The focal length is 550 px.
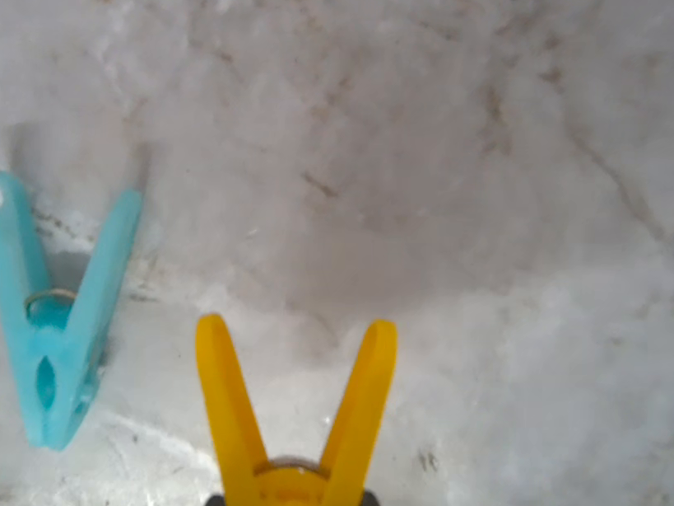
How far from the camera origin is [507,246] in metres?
0.118

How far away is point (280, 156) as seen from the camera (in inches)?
4.42

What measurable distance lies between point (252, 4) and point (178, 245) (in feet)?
0.160

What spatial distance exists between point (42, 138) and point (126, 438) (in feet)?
0.221

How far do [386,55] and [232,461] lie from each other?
0.074 metres

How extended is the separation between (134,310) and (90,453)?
0.123 feet

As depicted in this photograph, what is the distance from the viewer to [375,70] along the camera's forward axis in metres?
0.108

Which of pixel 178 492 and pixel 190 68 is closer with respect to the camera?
pixel 190 68

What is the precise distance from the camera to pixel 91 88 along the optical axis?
10.8 centimetres

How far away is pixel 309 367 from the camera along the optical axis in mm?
126

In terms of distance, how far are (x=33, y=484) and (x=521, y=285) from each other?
0.123m

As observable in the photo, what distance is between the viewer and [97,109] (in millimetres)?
109

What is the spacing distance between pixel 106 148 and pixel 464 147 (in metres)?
0.074

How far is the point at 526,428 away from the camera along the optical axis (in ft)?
0.428

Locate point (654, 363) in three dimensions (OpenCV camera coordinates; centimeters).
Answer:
(6.7, 2.1, 12.6)

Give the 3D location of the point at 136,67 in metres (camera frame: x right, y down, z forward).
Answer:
(-0.041, -0.035, 0.107)

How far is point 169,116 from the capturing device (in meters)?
0.110

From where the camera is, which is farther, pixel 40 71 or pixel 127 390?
pixel 127 390

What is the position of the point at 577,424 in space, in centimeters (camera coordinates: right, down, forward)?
(5.2, 3.5, 13.0)

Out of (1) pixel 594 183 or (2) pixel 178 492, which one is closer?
(1) pixel 594 183

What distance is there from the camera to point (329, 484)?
0.290 ft
